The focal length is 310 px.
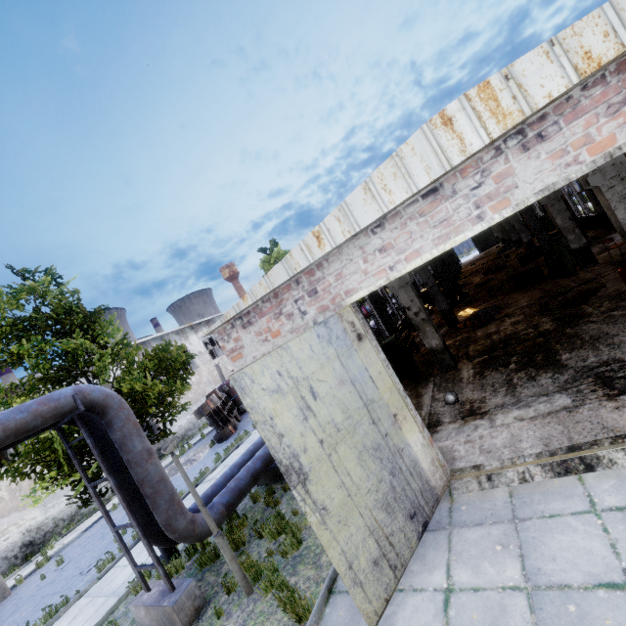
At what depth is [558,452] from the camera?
524 centimetres

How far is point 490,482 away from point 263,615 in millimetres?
4595

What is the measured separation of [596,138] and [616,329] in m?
6.04

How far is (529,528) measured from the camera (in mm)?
4414

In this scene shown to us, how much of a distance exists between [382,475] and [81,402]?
6056 mm

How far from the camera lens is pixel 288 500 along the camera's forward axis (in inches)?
344

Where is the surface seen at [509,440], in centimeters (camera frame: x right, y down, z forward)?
(385, 250, 614)

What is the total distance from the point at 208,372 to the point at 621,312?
3204cm

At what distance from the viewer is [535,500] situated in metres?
4.77

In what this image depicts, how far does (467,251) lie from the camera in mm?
62531

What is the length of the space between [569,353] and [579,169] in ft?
18.3

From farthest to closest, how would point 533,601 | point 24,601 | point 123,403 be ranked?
point 24,601 > point 123,403 > point 533,601

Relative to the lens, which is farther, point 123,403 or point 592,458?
point 123,403

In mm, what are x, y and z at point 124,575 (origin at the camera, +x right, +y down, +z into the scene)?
(-5865, 8181, 9750)

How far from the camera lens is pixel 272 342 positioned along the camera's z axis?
23.0 feet

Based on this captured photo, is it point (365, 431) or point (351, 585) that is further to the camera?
point (365, 431)

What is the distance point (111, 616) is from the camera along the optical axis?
7.96 meters

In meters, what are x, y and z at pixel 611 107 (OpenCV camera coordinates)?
(3.77, -2.60, 3.95)

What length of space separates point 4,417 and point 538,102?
9.62 metres

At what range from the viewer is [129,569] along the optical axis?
9.95m

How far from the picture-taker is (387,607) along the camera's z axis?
4.43 m

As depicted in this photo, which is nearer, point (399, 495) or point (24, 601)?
point (399, 495)

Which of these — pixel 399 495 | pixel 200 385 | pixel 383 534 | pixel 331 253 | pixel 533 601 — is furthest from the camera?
pixel 200 385
